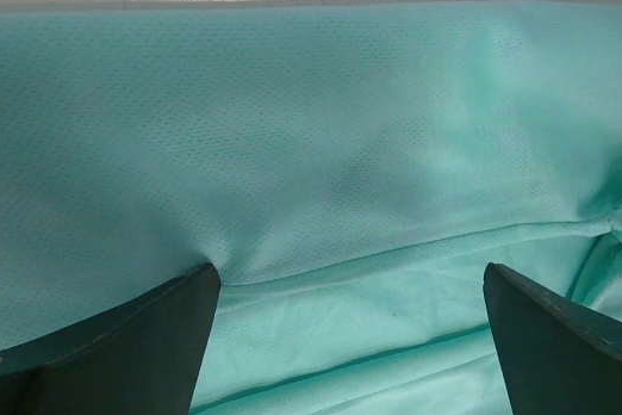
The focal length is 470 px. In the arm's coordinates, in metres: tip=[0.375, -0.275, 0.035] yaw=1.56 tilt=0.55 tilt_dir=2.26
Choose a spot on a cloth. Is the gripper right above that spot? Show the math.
Cloth: at (362, 163)
Spot straight below the gripper: (336, 255)
Gap right in the image ≈ 0.010 m
Gap up in the image ≈ 0.031 m
Image right, in the arm's axes = (cos(yaw), sin(yaw)) = (cos(1.56), sin(1.56)) = (0.011, 1.000)
Image up, in the arm's axes = (-sin(yaw), cos(yaw)) = (-1.000, 0.011)
Move = gap right · image right + gap up · image up = 0.010 · (0.011, 1.000) + 0.031 · (-1.000, 0.011) = (-0.031, 0.010) m
New position = tip + move = (0.375, -0.275) + (-0.031, 0.010) = (0.344, -0.265) m
Length of the move = √((-0.031)² + 0.010²) = 0.033 m
Lined up (within 0.02 m)? 0.033 ≥ 0.02, so no
